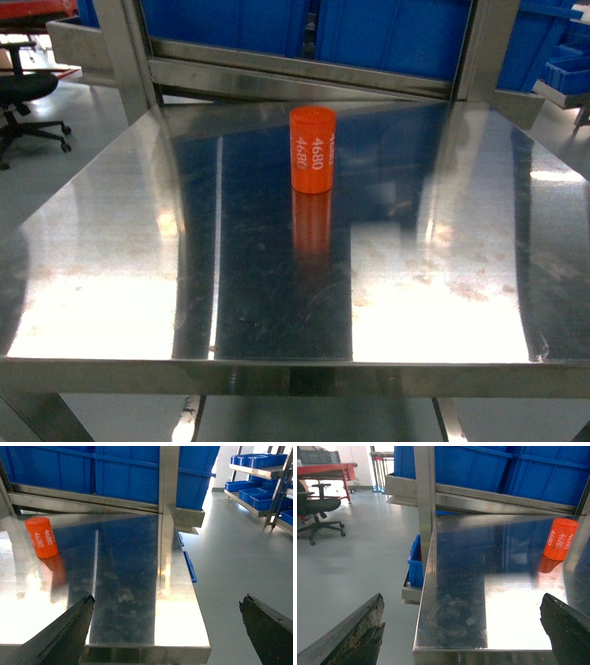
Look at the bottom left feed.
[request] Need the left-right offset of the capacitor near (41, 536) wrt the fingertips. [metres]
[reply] left 0.244 meters
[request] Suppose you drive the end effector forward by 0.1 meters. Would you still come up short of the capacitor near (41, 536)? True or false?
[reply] true
